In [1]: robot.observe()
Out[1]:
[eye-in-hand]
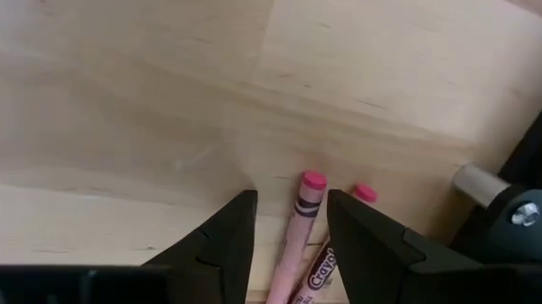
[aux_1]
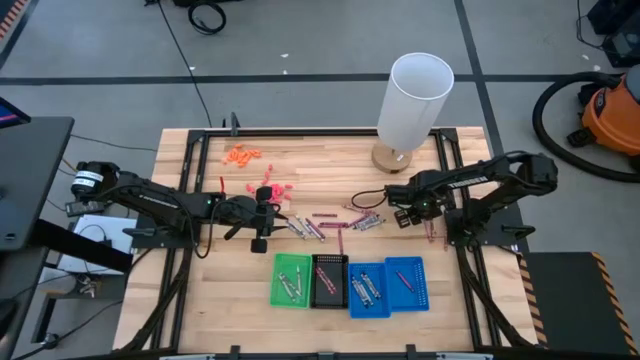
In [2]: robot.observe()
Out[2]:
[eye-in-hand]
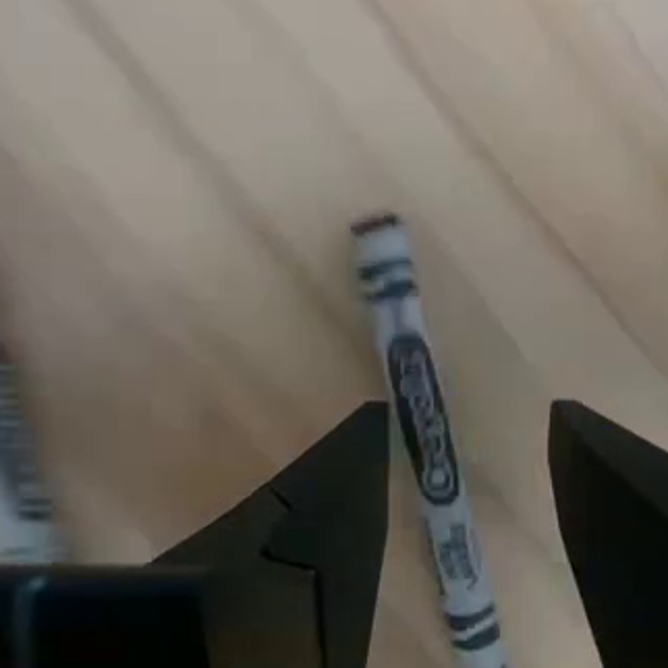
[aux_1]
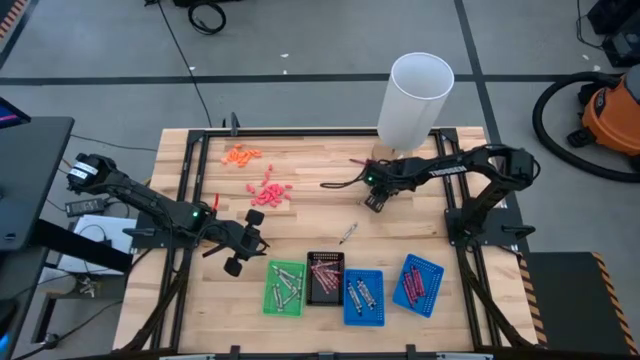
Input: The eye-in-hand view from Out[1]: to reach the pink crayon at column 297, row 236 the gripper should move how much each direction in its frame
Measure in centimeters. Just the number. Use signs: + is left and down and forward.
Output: -0.2, 1.6, 0.1
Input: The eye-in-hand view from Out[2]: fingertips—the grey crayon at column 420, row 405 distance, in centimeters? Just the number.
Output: 1.1
